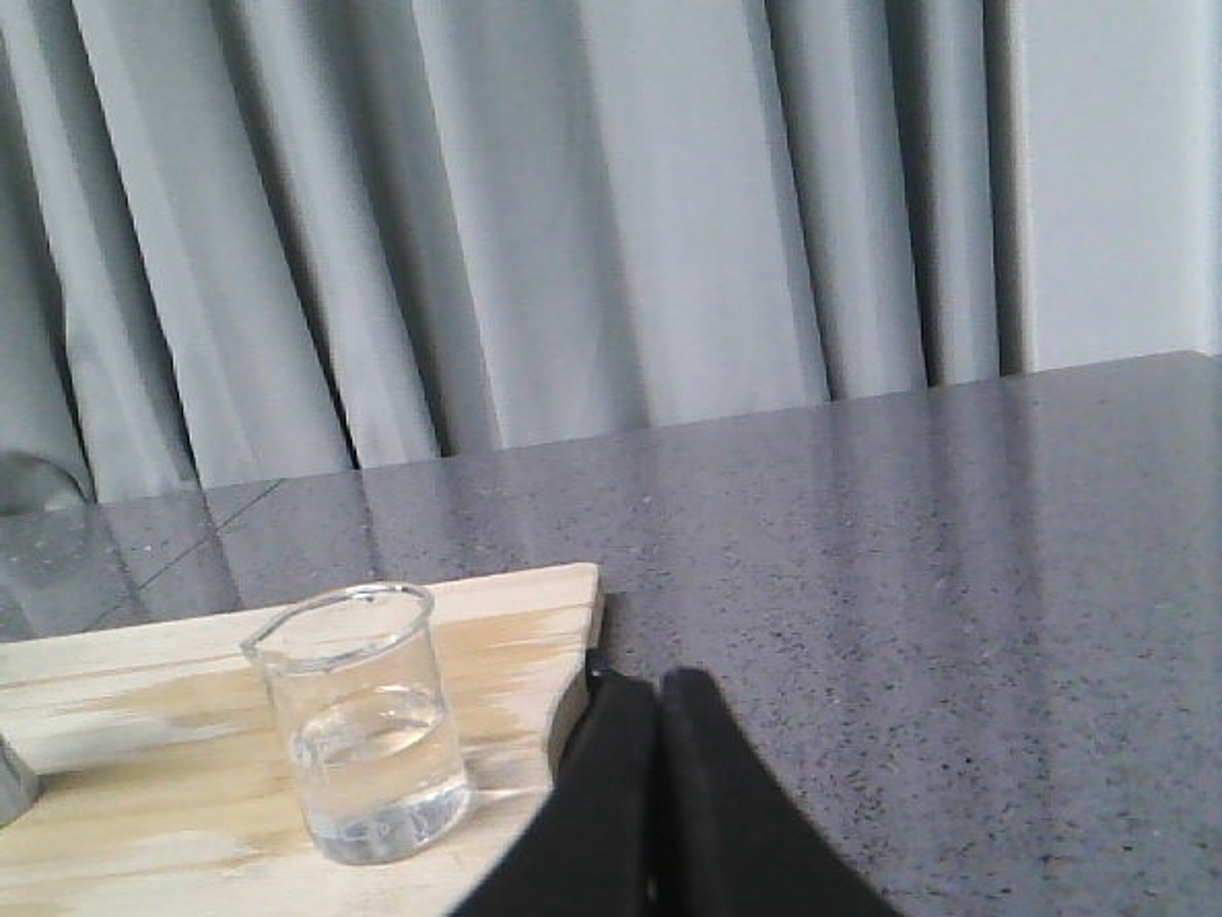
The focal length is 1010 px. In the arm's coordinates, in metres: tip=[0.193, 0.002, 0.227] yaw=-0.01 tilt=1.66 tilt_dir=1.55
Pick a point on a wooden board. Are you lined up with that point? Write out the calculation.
Wooden board: pixel (161, 866)
Going straight down, the gripper lands: below the picture
Gap right in the picture: about -0.159 m
Gap up in the picture: about 0.137 m
Picture right, in the arm's axes = (cos(yaw), sin(yaw)) = (cos(-0.01), sin(-0.01)) = (1.000, -0.010)
Picture up, in the arm's axes = (-sin(yaw), cos(yaw)) = (0.010, 1.000)
Move = gap right * picture right + gap up * picture up = -0.159 * (1.000, -0.010) + 0.137 * (0.010, 1.000) = (-0.158, 0.139) m
New position = tip + move = (0.193, 0.002) + (-0.158, 0.139) = (0.035, 0.141) m
Distance to move = sqrt((-0.158)^2 + 0.139^2) = 0.210 m
Lined up (within 0.02 m)? 0.210 >= 0.02, so no
